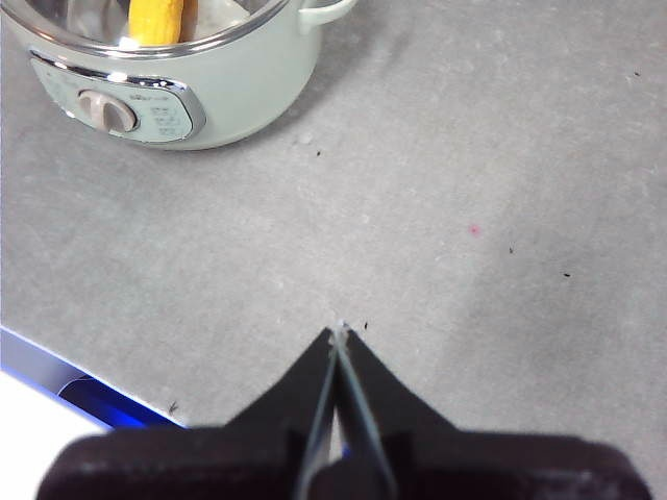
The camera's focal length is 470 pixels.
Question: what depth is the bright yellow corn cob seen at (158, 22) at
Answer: 37cm

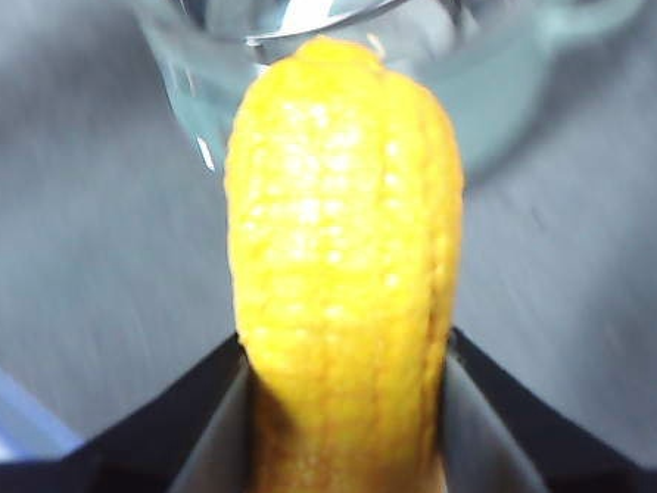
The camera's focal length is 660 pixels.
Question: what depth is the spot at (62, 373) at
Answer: 40cm

